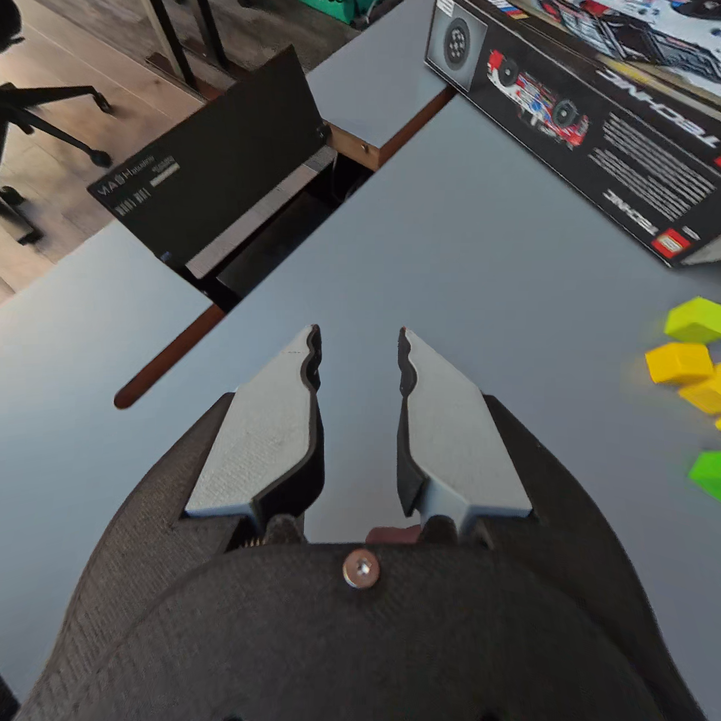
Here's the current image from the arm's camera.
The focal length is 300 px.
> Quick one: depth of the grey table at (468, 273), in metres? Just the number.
0.289
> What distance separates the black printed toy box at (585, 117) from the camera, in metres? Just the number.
0.278
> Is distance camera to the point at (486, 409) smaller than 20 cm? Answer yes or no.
Yes.
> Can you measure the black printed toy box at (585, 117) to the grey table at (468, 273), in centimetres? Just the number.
17.5
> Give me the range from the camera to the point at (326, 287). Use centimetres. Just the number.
28.6
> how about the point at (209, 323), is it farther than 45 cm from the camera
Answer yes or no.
No.
